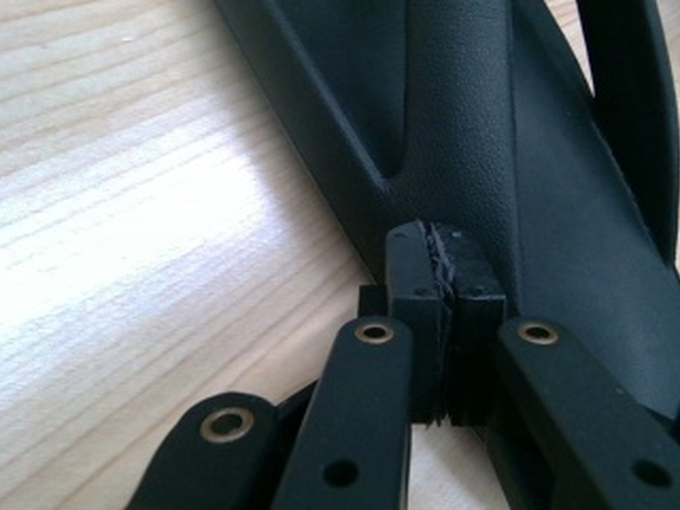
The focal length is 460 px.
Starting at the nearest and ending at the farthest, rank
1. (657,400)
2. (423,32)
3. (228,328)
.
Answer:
(423,32), (228,328), (657,400)

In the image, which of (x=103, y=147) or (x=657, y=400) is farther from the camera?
(x=657, y=400)

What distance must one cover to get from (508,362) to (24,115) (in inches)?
4.73

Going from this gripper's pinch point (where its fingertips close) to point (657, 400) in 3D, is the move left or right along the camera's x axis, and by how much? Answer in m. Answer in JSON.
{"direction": "right", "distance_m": 0.084}

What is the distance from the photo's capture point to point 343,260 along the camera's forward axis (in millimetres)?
132

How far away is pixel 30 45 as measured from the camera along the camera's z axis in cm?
11.9

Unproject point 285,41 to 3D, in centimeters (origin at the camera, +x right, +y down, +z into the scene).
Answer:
(-1.2, -4.9, 10.7)

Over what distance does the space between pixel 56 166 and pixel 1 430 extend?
5.8 centimetres

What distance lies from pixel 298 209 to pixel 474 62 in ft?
0.201

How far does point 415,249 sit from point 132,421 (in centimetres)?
7.2

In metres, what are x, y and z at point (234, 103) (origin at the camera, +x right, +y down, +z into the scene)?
(-0.029, -0.043, 0.134)

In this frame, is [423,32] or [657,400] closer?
[423,32]

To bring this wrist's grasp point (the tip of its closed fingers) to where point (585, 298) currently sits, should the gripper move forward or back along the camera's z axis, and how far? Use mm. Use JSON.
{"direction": "forward", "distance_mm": 39}

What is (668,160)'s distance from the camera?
6.57 inches

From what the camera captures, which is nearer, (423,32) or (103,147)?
(423,32)

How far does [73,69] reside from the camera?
0.398 feet

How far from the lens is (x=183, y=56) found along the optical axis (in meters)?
0.132

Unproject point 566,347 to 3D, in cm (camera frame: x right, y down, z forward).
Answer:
(3.4, 1.4, 6.7)

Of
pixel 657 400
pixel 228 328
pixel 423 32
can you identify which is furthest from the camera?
pixel 657 400

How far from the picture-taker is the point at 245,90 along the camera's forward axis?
0.447 feet

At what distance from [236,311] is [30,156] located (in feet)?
0.193

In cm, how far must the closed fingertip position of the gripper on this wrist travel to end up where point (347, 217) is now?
2.8

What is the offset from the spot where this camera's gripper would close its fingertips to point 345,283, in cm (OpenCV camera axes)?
(-1.8, 0.6, 2.0)

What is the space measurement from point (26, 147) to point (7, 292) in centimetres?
3.4

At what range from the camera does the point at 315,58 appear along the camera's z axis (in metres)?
0.114

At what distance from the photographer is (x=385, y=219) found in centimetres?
10.6

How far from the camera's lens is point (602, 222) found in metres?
0.166
